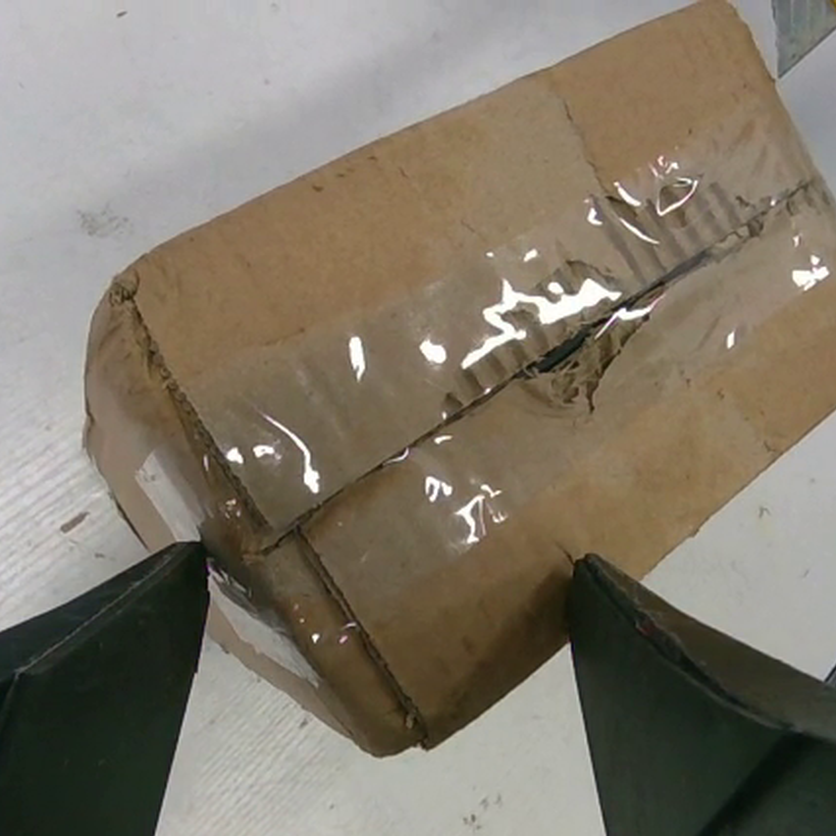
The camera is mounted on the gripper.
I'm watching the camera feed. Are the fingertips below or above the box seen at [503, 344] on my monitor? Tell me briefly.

In the 2D image, the fingertips are below the box seen at [503, 344].

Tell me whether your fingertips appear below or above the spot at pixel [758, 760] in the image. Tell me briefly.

The fingertips appear above the spot at pixel [758, 760] in the image.

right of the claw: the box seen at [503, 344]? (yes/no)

yes

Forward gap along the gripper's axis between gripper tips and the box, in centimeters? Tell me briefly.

2.9 centimeters or so.

